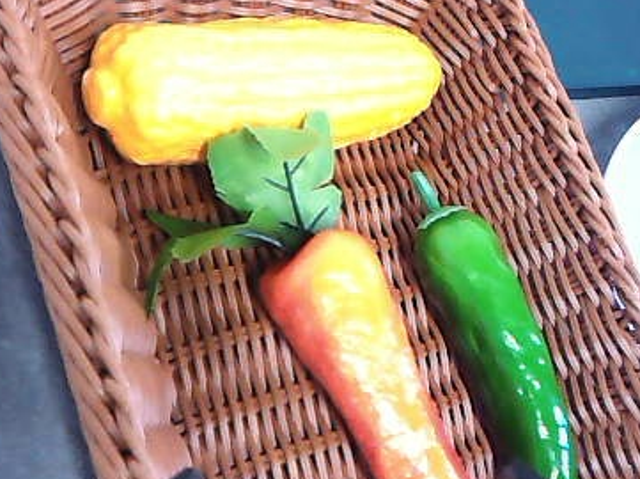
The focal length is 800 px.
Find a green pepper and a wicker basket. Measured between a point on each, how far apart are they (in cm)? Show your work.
Green pepper: pixel (470, 279), depth ≈ 28.7 cm
Wicker basket: pixel (197, 385), depth ≈ 26.6 cm
Difference in the image plane ≈ 10.0 cm
Depth difference = 28.7 - 26.6 = 2.1 cm
Straight-line distance = √(difference in the image plane² + depth difference²) = √(10.0² + 2.1²) = 10.2 cm
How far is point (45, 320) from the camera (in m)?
0.261
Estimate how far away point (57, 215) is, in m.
0.210
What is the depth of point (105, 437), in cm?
19.8
